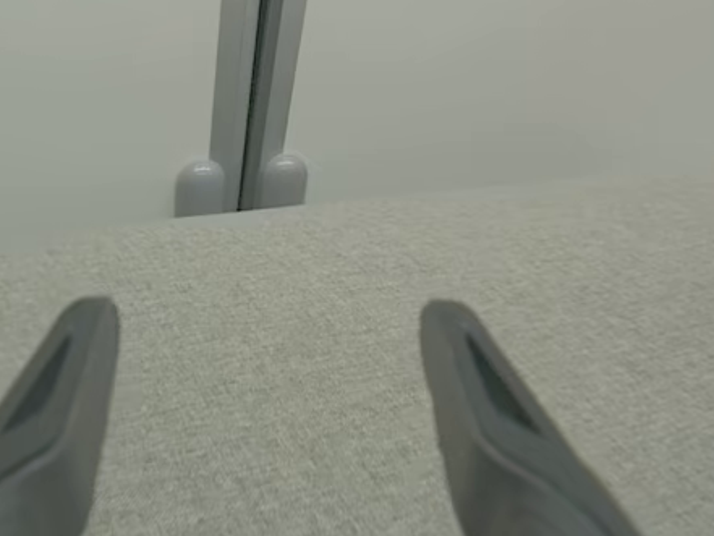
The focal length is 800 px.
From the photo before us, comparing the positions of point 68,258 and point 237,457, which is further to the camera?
point 68,258

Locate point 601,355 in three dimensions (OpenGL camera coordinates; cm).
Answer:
(7.8, -2.8, -26.1)

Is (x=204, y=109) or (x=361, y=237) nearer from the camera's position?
(x=361, y=237)

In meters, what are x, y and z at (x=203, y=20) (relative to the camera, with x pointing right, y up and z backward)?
(-0.109, 0.176, -0.553)

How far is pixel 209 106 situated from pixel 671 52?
444 millimetres

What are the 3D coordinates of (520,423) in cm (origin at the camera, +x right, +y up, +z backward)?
(1.7, -1.6, -8.4)

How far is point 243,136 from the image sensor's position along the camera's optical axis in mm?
623

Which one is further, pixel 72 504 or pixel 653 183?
pixel 653 183

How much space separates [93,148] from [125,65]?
0.07m

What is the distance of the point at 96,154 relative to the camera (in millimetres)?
575

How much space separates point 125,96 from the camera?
55.8 centimetres

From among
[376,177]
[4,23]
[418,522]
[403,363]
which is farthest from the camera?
[376,177]

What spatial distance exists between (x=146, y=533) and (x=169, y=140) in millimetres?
457

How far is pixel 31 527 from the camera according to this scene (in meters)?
0.07

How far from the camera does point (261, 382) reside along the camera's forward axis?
227 mm

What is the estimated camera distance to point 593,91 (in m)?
0.75

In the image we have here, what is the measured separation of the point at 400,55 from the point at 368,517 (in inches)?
19.97

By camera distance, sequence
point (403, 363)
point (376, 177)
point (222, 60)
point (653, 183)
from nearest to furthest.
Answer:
point (403, 363)
point (653, 183)
point (222, 60)
point (376, 177)

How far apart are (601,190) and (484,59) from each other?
32.1cm

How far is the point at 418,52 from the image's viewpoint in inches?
25.43

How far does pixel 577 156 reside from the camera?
787 mm

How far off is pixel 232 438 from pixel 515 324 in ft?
0.36

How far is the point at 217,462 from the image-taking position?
0.20 meters
